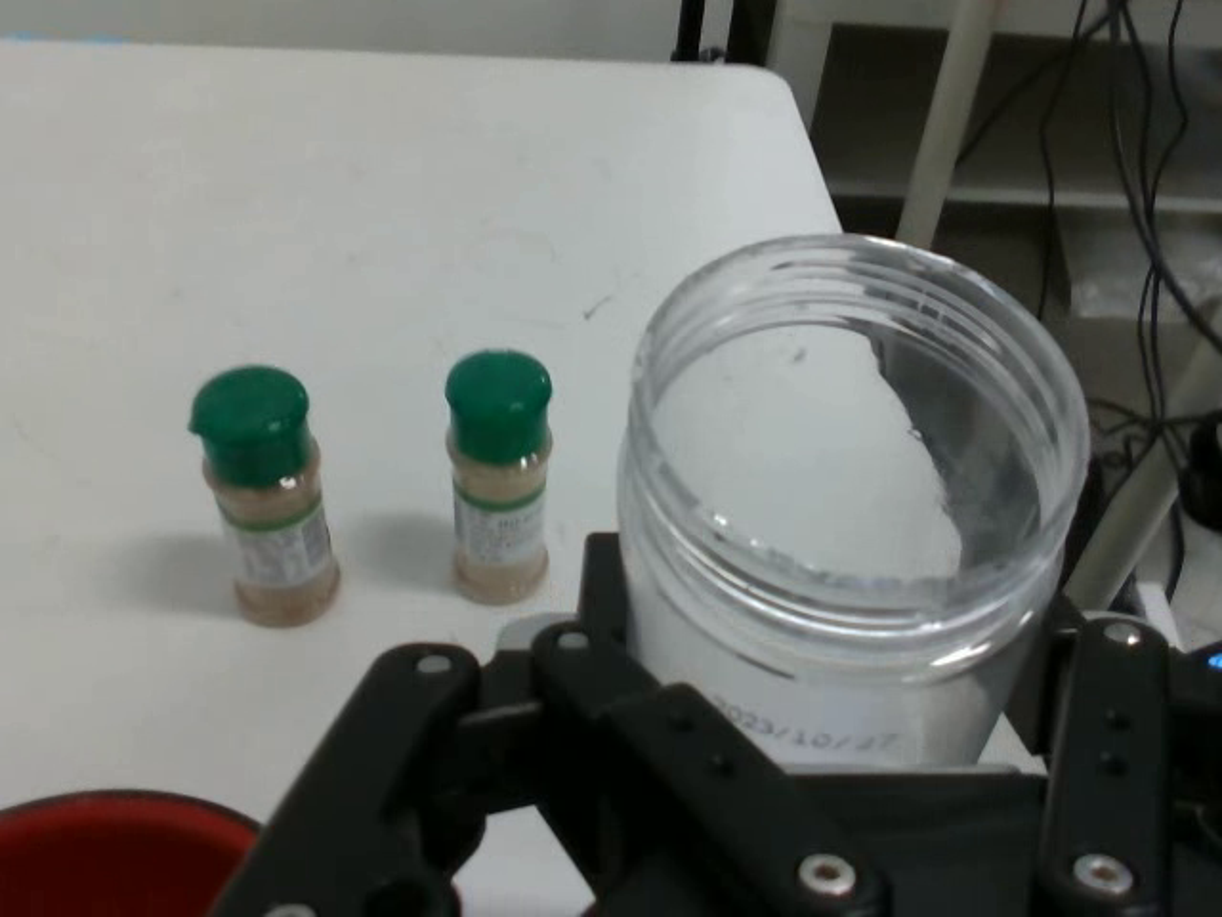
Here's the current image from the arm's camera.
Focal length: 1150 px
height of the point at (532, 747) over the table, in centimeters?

23.4 centimetres

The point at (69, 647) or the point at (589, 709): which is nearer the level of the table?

The point at (69, 647)

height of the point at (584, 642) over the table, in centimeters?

24.1 centimetres

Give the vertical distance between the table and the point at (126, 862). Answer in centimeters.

4.4 centimetres

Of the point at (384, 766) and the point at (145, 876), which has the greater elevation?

The point at (384, 766)

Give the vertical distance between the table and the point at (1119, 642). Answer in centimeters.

25.0 centimetres

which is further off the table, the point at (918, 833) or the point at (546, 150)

The point at (918, 833)

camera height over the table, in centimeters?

36.2 centimetres

